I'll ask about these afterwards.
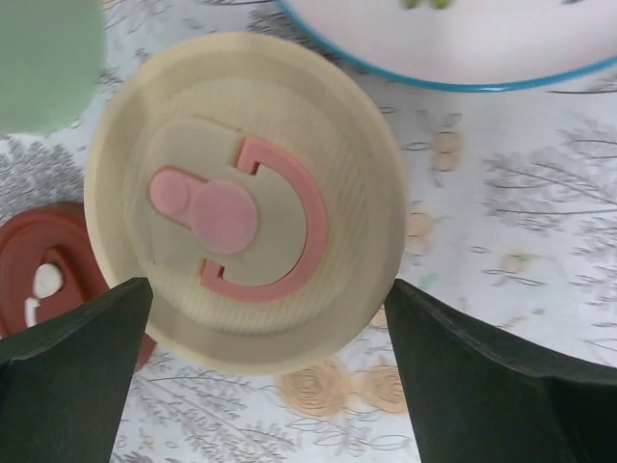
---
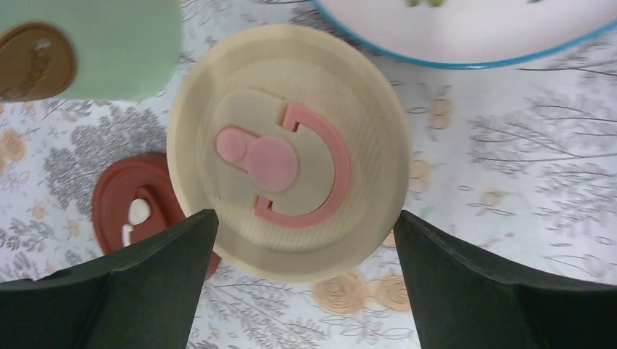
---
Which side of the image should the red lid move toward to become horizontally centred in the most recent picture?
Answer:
right
